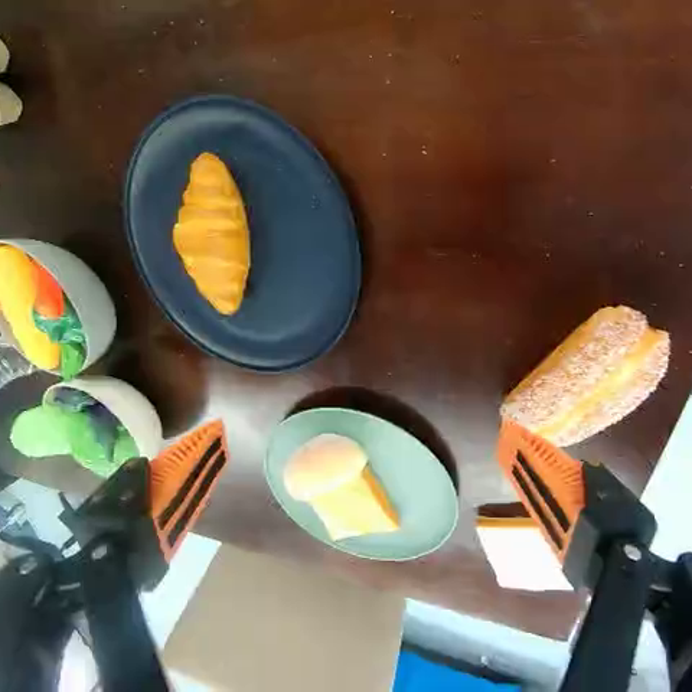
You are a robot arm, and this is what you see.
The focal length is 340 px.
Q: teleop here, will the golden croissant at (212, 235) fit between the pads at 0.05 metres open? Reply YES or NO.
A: NO
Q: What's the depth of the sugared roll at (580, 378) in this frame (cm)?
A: 24.8 centimetres
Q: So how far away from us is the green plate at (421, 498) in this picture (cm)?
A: 41.5 centimetres
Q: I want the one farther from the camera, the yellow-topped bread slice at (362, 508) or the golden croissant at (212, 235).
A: The yellow-topped bread slice
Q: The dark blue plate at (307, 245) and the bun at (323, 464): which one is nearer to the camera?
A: The dark blue plate
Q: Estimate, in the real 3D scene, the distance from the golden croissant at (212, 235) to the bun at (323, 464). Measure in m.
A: 0.250 metres
